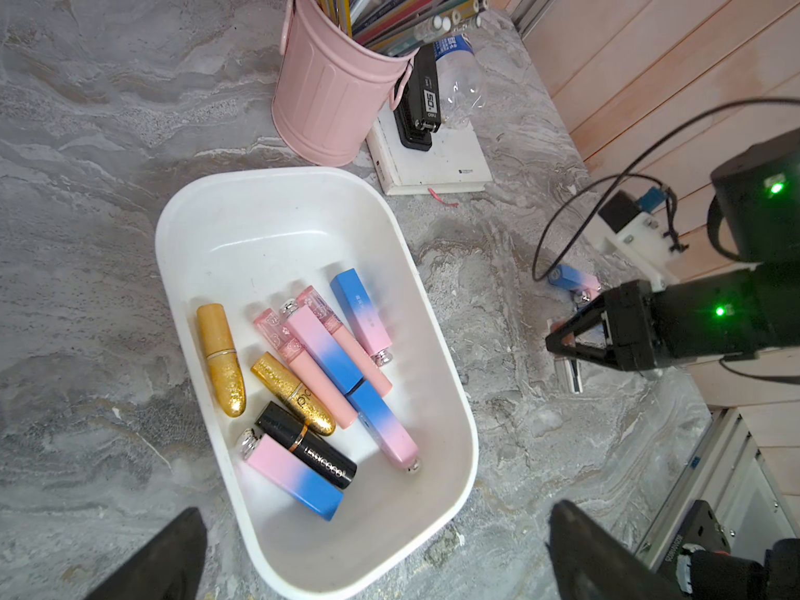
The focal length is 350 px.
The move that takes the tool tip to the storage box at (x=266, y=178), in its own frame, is 75 millimetres to the left, 61 millimetres up and 186 millimetres forward.
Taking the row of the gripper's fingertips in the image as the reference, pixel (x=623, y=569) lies below it.
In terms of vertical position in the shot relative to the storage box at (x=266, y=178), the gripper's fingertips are further down.
